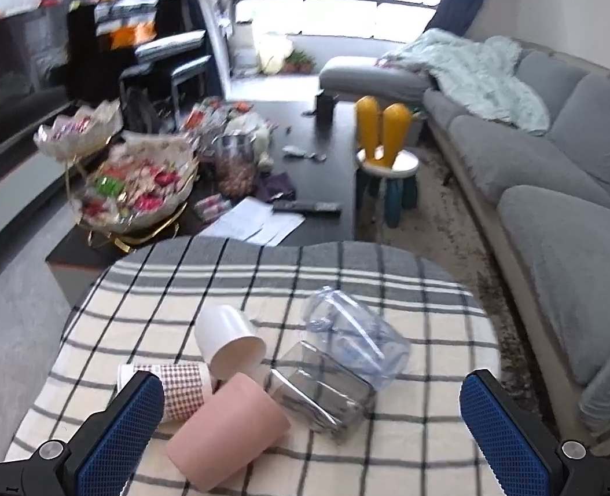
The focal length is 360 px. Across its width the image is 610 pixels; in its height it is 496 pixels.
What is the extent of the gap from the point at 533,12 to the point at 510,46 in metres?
0.538

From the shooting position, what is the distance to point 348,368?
33.1cm

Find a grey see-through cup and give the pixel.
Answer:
(322, 395)

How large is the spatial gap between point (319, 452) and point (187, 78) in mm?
2868

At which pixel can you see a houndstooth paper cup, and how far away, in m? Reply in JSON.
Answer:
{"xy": [180, 386], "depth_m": 0.308}

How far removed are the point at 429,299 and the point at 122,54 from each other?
2324 millimetres

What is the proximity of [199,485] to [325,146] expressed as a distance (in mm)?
1047

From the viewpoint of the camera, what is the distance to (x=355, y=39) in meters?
3.992

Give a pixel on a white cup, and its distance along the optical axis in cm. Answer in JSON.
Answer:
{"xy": [229, 334], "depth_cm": 34.7}

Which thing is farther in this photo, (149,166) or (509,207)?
(509,207)

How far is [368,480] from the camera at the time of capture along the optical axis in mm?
285

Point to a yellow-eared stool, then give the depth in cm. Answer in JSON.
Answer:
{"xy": [385, 163], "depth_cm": 135.3}

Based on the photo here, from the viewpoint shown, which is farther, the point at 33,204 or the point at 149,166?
the point at 33,204

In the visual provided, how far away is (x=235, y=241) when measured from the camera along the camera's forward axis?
569 mm

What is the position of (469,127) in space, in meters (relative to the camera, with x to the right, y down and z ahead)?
(0.723, -0.543, 1.401)

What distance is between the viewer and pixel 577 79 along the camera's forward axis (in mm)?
1357

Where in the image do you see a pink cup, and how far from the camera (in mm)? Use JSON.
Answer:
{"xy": [229, 430], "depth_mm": 270}

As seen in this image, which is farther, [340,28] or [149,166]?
[340,28]

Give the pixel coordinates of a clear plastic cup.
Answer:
(356, 337)

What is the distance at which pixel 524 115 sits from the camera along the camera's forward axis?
5.130 ft

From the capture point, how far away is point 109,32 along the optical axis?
180.6cm

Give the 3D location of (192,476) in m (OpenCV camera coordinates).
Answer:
(-0.096, 0.189, 0.244)

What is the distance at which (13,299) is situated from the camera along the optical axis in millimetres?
1098
